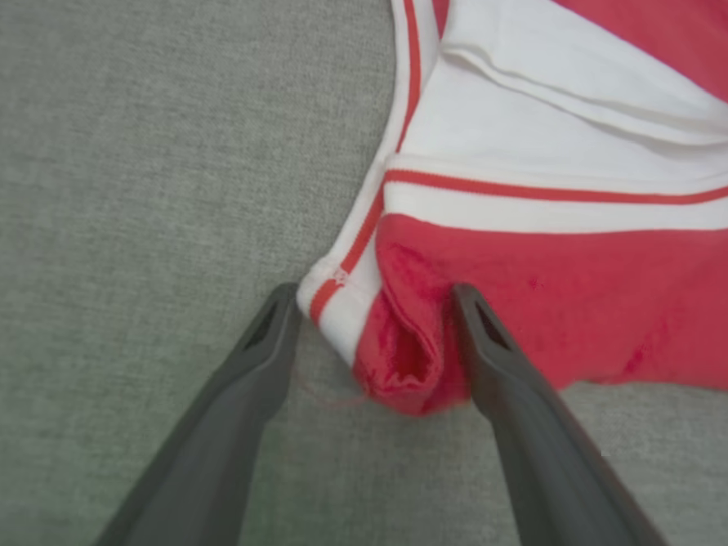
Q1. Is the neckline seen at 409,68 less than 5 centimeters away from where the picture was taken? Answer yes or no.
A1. no

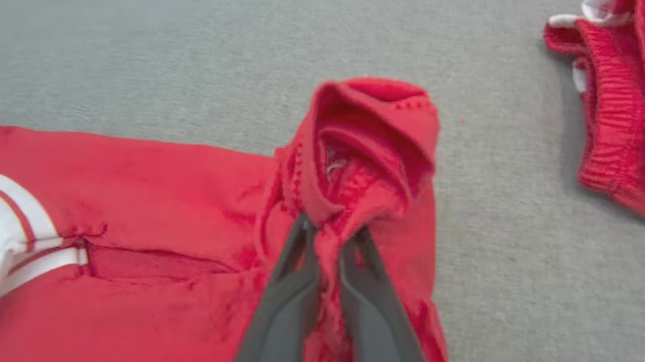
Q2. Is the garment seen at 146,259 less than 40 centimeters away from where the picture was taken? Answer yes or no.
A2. yes

